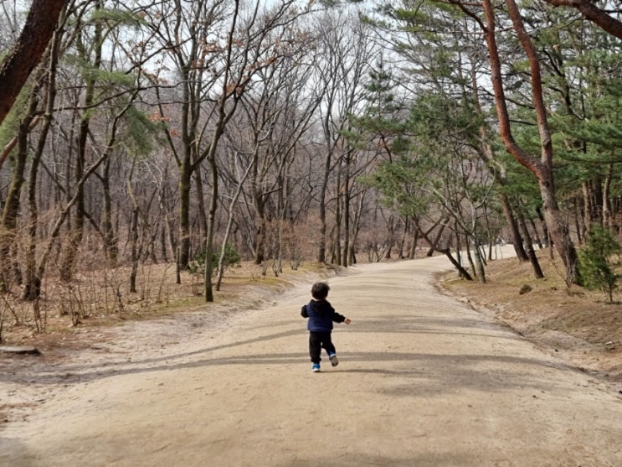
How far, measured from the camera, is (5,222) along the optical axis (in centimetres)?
1179

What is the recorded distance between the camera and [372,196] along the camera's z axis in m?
62.3

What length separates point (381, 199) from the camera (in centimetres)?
2555

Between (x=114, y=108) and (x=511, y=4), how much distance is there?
12.1m

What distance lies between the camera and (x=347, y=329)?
29.9 ft

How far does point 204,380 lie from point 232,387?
0.59 m

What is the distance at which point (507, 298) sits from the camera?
14.0m

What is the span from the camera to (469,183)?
21.5 metres

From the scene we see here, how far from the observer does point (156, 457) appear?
3.65 meters

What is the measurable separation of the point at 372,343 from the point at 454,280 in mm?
17908

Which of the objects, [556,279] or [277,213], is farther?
[277,213]

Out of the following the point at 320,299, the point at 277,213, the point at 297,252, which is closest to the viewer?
the point at 320,299

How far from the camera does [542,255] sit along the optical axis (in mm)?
28797

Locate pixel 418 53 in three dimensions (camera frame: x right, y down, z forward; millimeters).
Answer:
(4841, -8068, 21766)

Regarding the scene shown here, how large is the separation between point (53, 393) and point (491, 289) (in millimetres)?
14739

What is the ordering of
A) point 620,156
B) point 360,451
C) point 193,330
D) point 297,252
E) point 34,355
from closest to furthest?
1. point 360,451
2. point 34,355
3. point 193,330
4. point 620,156
5. point 297,252

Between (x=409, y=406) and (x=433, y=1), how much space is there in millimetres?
12751

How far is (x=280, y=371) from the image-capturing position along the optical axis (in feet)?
20.4

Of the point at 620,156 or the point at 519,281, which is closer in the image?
the point at 620,156

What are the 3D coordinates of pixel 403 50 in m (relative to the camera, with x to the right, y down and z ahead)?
(4.29, -8.42, 22.41)

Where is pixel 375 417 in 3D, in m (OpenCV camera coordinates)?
(0.58, 1.66, 4.39)

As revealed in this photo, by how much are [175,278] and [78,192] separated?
6759mm

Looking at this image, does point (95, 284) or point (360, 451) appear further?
point (95, 284)
